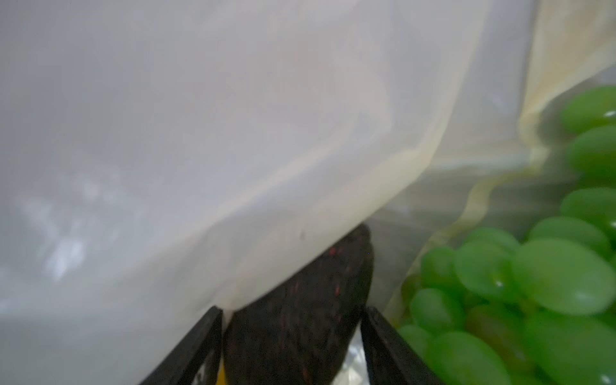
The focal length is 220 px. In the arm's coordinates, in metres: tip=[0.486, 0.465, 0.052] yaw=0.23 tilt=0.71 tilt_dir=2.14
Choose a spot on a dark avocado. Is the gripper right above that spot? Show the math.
Dark avocado: at (300, 300)
Where the gripper would land: (293, 315)
Gap right in the image ≈ 0.009 m
Gap up in the image ≈ 0.011 m
Image right, in the arm's axes = (cos(yaw), sin(yaw)) = (cos(0.23), sin(0.23)) = (0.974, 0.228)
Image up, in the arm's axes = (-sin(yaw), cos(yaw)) = (-0.228, 0.974)
Move = gap right · image right + gap up · image up = 0.009 · (0.974, 0.228) + 0.011 · (-0.228, 0.974) = (0.006, 0.013) m
Goal = tip + move = (0.486, 0.465) + (0.006, 0.013) = (0.492, 0.478) m
Distance to move = √(0.006² + 0.013²) = 0.014 m
Lined up (within 0.02 m)? 0.014 < 0.02, so yes
